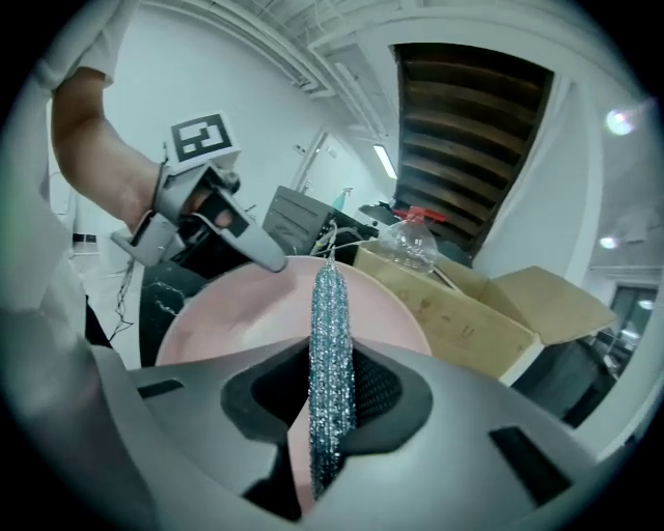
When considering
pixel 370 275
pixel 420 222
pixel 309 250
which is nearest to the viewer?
pixel 370 275

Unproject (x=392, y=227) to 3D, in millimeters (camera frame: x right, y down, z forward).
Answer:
(238, -139, 593)

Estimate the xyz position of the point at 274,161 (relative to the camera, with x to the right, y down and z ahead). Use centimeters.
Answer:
(-81.9, -142.4, 190.4)

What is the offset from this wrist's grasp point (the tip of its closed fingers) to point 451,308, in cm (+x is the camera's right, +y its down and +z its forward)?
(28.2, 5.3, 19.8)

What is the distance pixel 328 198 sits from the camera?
295.3 centimetres

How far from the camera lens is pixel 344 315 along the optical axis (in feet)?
0.302

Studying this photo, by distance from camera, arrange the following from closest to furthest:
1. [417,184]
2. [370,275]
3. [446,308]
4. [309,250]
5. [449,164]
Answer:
[446,308]
[370,275]
[309,250]
[449,164]
[417,184]

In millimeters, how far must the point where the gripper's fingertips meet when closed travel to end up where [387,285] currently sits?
346

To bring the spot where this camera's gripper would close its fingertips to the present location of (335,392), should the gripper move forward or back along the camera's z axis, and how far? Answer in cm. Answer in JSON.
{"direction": "back", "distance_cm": 3.9}

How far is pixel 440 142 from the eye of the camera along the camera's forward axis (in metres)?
1.185

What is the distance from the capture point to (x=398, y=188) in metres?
2.033

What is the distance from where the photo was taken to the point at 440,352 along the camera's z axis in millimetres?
320

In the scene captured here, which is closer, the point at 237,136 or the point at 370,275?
the point at 370,275

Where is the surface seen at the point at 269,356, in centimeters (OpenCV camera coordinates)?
(-3.2, 4.7, 6.8)

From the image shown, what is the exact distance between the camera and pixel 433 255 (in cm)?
51.7

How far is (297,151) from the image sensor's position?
2040 millimetres

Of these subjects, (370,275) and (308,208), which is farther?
(308,208)

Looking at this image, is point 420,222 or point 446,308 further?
point 420,222

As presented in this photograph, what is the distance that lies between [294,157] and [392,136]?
162.2 centimetres

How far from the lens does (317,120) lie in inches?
75.45

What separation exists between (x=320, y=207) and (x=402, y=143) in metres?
1.541

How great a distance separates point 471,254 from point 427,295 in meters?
2.179

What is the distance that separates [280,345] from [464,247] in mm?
2476

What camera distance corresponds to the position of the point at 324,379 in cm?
7.2

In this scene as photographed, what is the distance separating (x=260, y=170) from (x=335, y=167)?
1.402m

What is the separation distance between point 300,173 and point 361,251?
236.6 cm

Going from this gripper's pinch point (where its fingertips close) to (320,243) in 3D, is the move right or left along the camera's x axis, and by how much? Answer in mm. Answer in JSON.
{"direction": "left", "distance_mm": 55}
